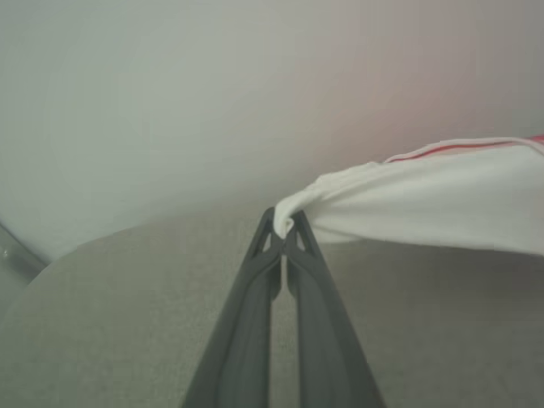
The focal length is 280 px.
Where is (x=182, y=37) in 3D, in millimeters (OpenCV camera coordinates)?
(-108, -201, 332)

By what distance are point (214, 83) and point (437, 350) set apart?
0.368 metres

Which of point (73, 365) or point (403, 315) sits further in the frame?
point (73, 365)

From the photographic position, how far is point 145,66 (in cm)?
35.4

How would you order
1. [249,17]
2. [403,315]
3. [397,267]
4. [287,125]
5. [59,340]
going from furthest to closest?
1. [287,125]
2. [249,17]
3. [59,340]
4. [397,267]
5. [403,315]

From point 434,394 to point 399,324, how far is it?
4.2cm

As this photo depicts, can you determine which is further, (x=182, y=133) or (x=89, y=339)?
(x=182, y=133)

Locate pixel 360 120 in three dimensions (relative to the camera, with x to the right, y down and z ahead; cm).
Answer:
(12.6, -12.0, 38.8)

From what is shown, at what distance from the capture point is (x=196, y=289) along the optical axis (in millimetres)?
251

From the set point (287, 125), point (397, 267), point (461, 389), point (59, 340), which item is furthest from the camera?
point (287, 125)

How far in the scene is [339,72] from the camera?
348 millimetres

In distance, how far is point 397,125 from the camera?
1.274 ft

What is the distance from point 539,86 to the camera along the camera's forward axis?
34.1cm

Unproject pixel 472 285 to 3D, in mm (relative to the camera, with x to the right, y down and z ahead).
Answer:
(142, 58, 185)

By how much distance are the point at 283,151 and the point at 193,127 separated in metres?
0.135

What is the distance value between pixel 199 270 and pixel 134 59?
276mm

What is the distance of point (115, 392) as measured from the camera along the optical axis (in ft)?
0.644

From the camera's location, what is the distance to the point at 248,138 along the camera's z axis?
415mm

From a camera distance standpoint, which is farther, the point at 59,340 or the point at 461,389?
the point at 59,340

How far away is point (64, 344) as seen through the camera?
0.244 meters

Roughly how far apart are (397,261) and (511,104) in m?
0.337

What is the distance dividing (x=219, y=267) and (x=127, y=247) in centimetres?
13.8

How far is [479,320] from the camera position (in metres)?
0.166
